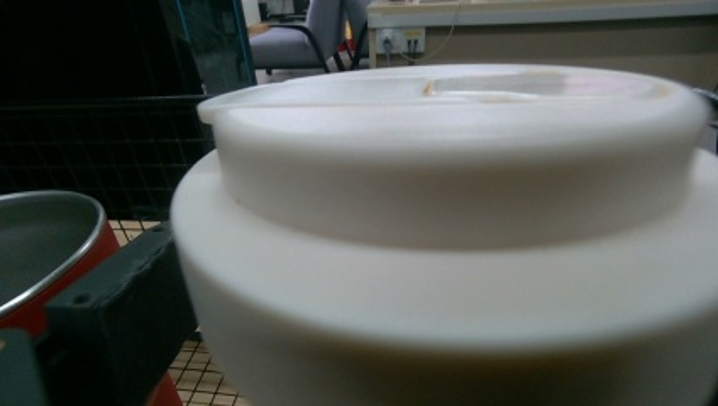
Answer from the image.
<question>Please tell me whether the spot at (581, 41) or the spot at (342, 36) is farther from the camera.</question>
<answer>The spot at (342, 36)</answer>
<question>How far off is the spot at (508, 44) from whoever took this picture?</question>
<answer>Around 1.25m</answer>
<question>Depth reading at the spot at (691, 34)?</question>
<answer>Around 1.19m</answer>
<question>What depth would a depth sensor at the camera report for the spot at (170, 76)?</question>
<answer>Around 1.13m</answer>
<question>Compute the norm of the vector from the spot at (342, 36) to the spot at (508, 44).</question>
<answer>Around 2.34m</answer>
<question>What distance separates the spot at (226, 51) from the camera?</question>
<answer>Around 1.46m</answer>
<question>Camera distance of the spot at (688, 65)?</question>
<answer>Around 1.24m</answer>
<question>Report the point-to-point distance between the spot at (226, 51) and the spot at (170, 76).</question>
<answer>Around 0.40m</answer>
